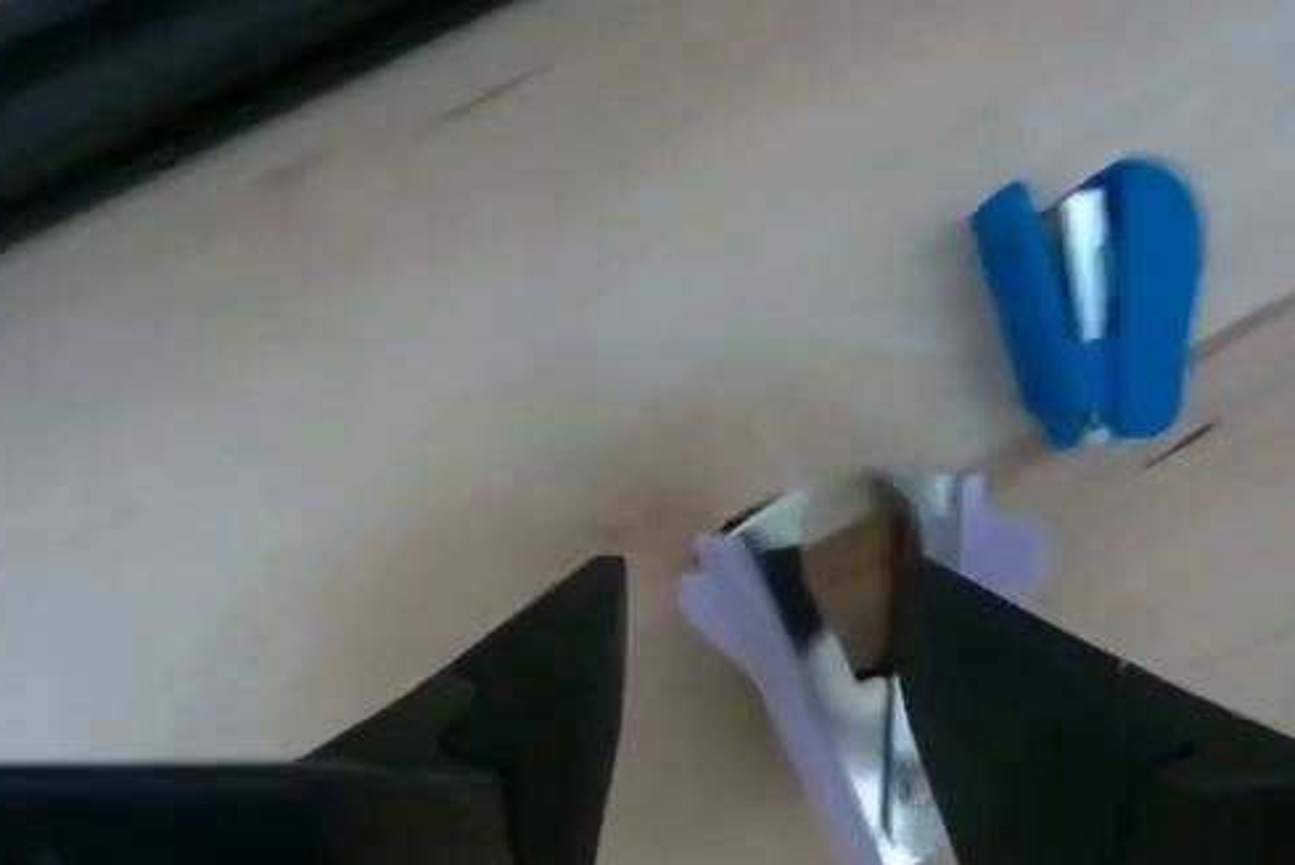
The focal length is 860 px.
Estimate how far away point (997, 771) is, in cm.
7.8
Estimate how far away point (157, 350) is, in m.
0.125
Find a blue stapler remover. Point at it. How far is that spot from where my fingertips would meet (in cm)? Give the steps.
Where the fingertips would meet: at (767, 592), depth ≈ 11.0 cm
Blue stapler remover: at (1090, 265), depth ≈ 11.7 cm
Ahead = object depth − fingertip depth = 11.7 − 11.0 = 0.7 cm
Right of the fingertips ≈ 4.5 cm
Down from the fingertips ≈ -4.3 cm
Distance = √(ahead² + right² + down²) = √(0.7² + 4.5² + (-4.3)²) = 6.3 cm
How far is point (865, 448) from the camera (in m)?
0.130
